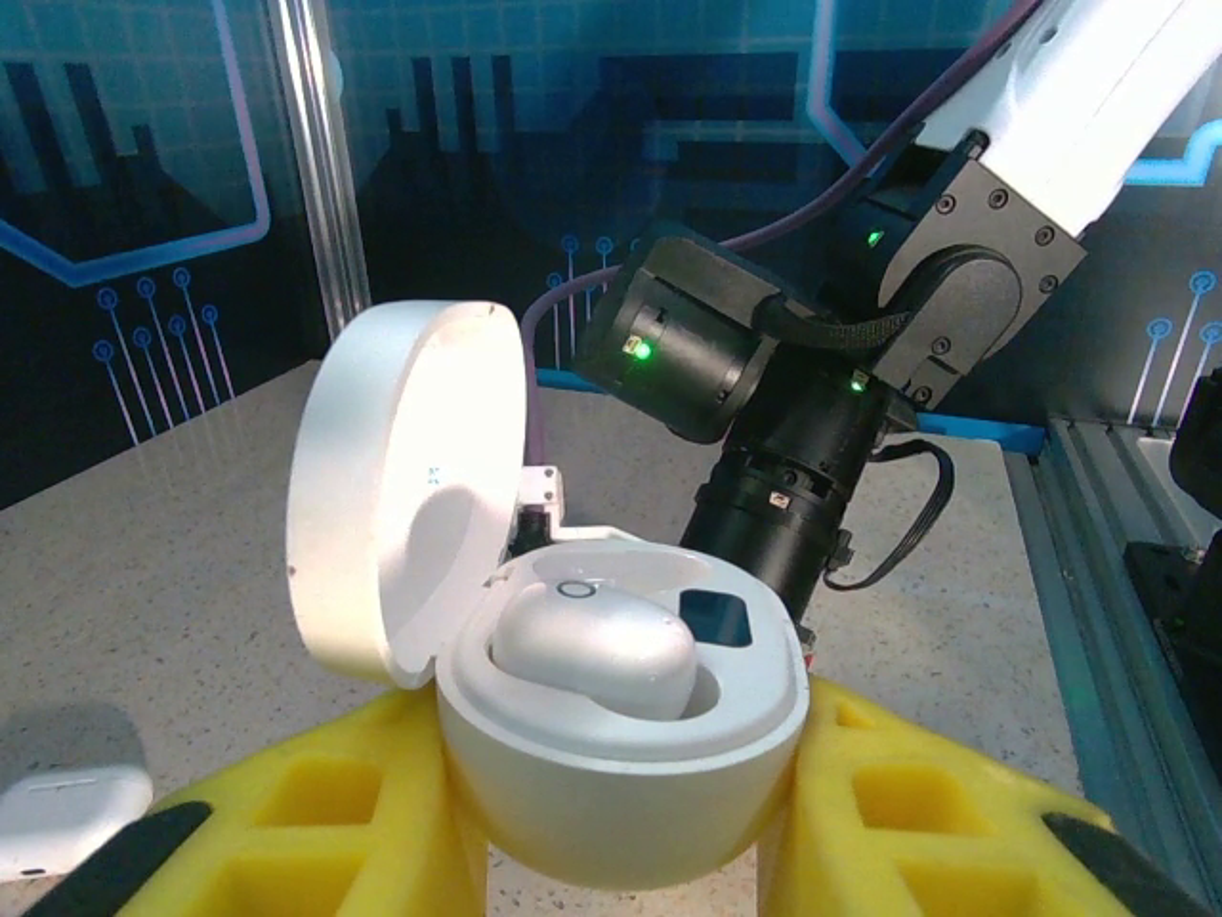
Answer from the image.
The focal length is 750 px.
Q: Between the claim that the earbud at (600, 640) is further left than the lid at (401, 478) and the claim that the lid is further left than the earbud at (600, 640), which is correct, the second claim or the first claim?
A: the second claim
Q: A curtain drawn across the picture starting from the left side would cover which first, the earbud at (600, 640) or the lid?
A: the lid
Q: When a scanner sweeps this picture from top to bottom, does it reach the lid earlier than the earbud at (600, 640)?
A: yes
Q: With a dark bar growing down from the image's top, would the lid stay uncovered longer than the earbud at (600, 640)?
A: no
